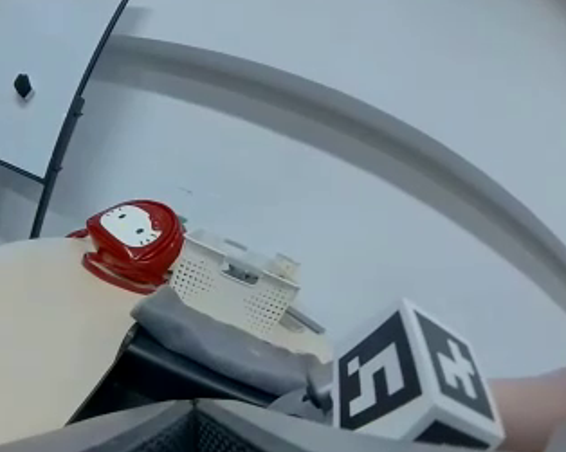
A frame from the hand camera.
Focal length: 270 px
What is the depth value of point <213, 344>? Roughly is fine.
248 millimetres.
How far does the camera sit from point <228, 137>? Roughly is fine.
1011 millimetres.
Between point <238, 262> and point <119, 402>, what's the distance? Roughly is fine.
318 millimetres.
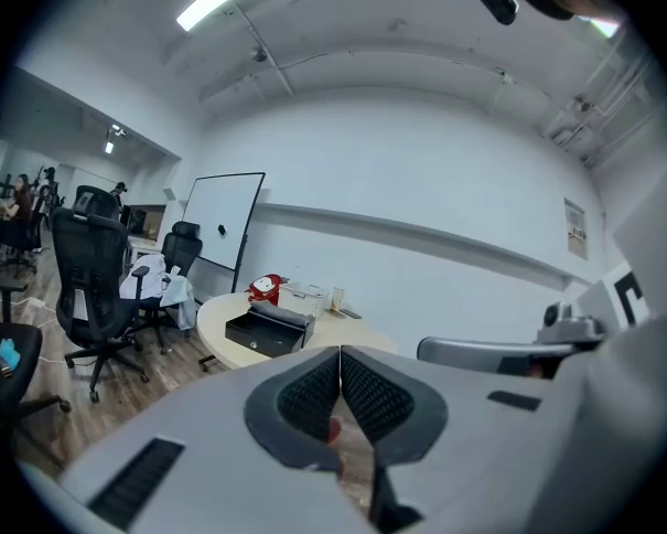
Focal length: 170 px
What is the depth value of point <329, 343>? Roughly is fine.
647 millimetres.
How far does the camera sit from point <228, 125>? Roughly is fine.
1800 millimetres.
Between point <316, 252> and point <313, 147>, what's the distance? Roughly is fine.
996 millimetres.
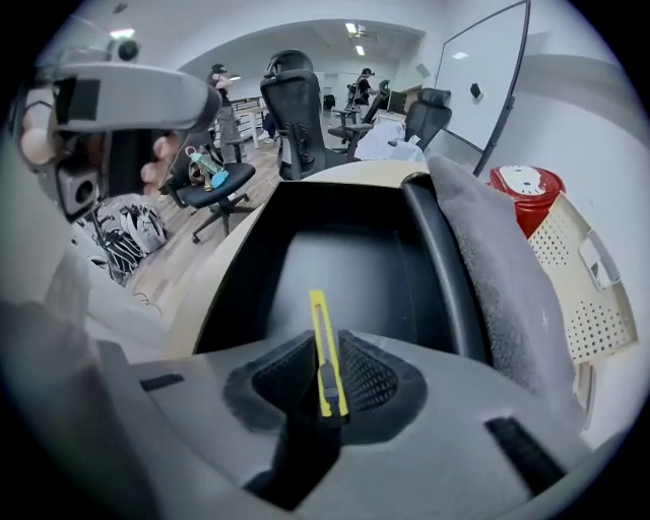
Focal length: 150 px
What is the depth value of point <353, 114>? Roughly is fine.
1977 millimetres.
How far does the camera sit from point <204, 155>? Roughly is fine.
794 millimetres.
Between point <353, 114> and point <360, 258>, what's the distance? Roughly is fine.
3001 millimetres.
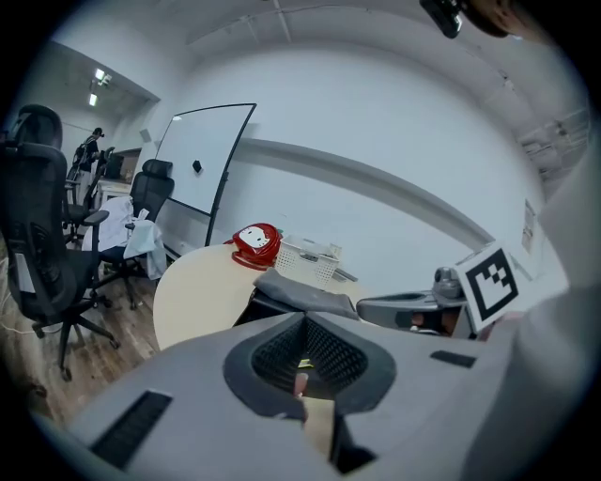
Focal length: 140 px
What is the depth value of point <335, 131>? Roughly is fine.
827 millimetres.
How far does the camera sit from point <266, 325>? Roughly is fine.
85 millimetres.
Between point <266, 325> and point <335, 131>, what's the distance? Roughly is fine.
1125 millimetres.
